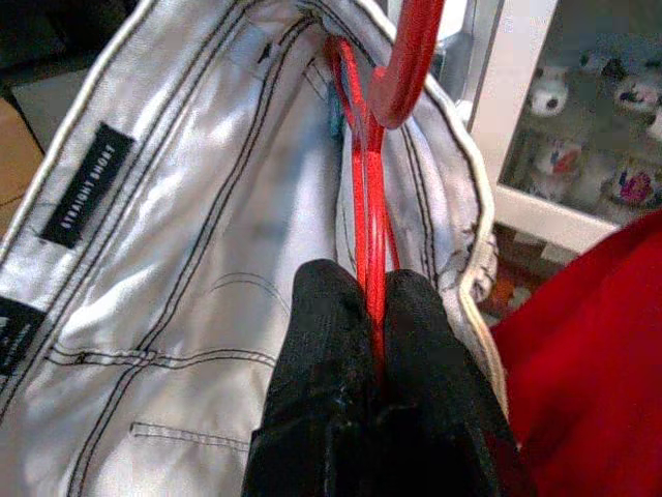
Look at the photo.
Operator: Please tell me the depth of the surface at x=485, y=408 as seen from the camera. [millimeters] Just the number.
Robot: 61
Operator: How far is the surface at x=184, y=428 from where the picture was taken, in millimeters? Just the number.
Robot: 207
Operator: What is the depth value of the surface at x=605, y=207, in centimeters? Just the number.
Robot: 67.5
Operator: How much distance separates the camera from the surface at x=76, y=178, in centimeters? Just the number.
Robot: 14.0
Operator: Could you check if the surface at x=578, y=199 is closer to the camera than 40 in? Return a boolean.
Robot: true
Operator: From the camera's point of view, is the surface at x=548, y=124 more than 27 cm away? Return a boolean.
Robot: true
